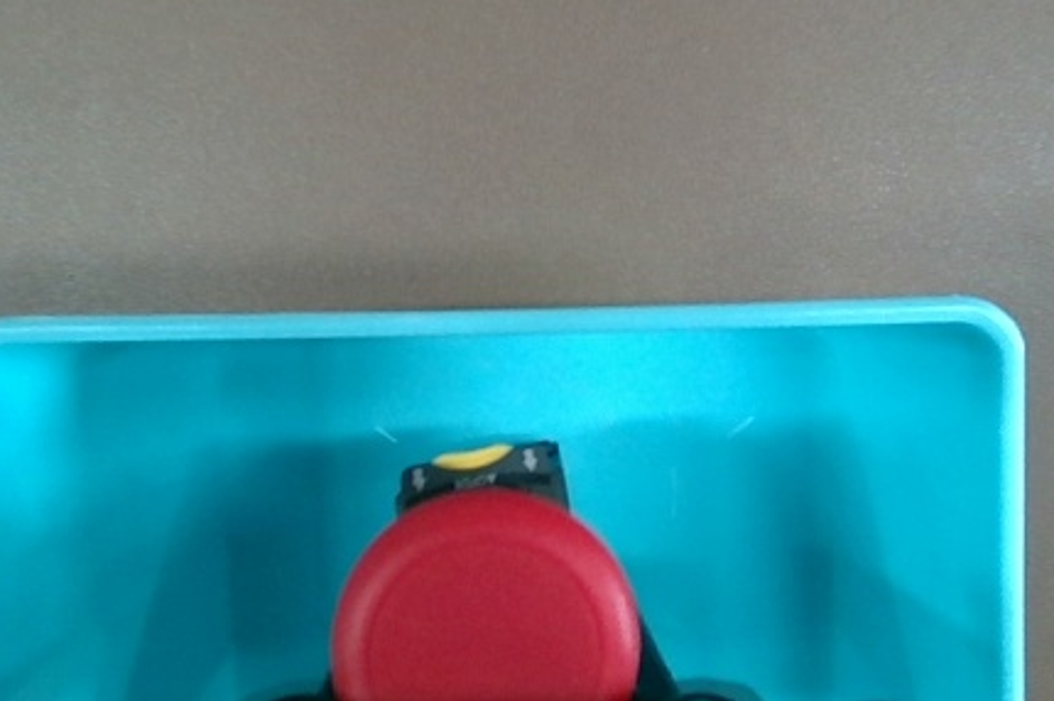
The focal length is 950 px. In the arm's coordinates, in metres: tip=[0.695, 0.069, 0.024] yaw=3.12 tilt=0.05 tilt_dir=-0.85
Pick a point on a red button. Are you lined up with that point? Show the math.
Red button: pixel (484, 663)
Spot straight below the gripper: (506, 641)
Gap right in the picture: about 0.003 m
Gap up in the picture: about 0.018 m (measured in the arm's xy plane; from this camera angle, the point appears below the landing spot)
Picture right, in the arm's axes = (cos(yaw), sin(yaw)) = (cos(3.12), sin(3.12)) = (-1.000, 0.022)
Picture up, in the arm's axes = (-sin(yaw), cos(yaw)) = (-0.022, -1.000)
Move = gap right * picture right + gap up * picture up = 0.003 * (-1.000, 0.022) + 0.018 * (-0.022, -1.000) = (-0.003, -0.018) m
Goal = tip + move = (0.695, 0.069) + (-0.003, -0.018) = (0.692, 0.051) m
Length of the move = sqrt((-0.003)^2 + (-0.018)^2) = 0.018 m
Lined up (within 0.02 m)? 0.018 < 0.02, so yes
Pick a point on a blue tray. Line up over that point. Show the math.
Blue tray: pixel (854, 420)
Spot straight below the gripper: (506, 641)
Gap right in the picture: about 0.065 m
Gap up in the picture: about 0.034 m
Picture right, in the arm's axes = (cos(yaw), sin(yaw)) = (cos(3.12), sin(3.12)) = (-1.000, 0.022)
Picture up, in the arm's axes = (-sin(yaw), cos(yaw)) = (-0.022, -1.000)
Move = gap right * picture right + gap up * picture up = 0.065 * (-1.000, 0.022) + 0.034 * (-0.022, -1.000) = (-0.066, -0.033) m
Goal = tip + move = (0.695, 0.069) + (-0.066, -0.033) = (0.629, 0.036) m
Length of the move = sqrt((-0.066)^2 + (-0.033)^2) = 0.074 m
Already lined up (within 0.02 m)? 0.074 >= 0.02, so no
